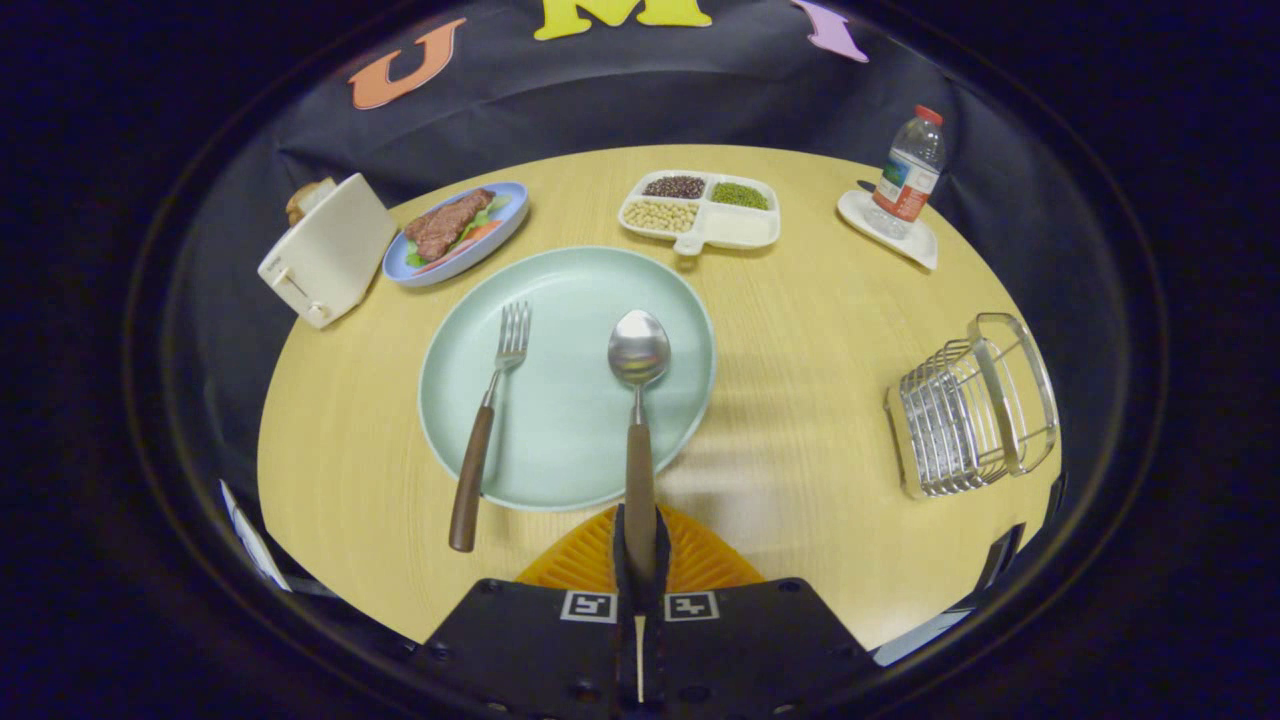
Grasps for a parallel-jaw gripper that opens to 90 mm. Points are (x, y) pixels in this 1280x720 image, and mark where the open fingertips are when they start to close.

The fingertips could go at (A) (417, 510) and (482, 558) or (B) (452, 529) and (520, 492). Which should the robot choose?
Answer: B

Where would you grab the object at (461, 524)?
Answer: [[459, 437], [529, 470]]

